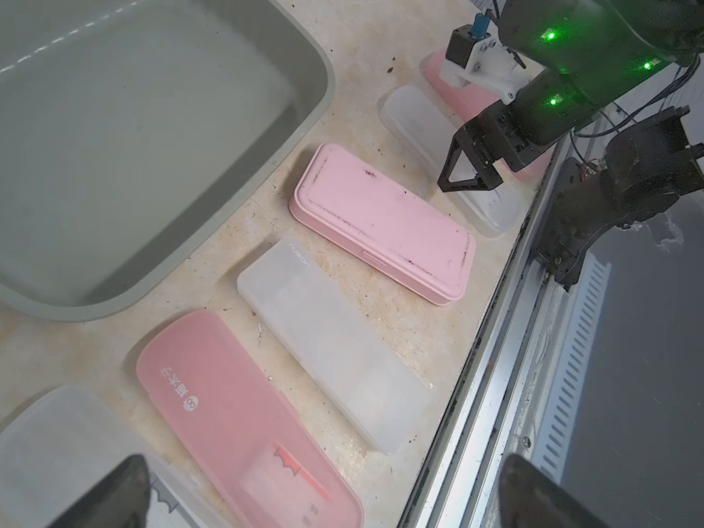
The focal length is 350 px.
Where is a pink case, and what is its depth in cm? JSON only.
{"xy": [349, 202], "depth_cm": 35.2}
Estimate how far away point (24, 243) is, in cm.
27.6
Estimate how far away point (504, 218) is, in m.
0.45
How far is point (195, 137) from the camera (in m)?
0.35
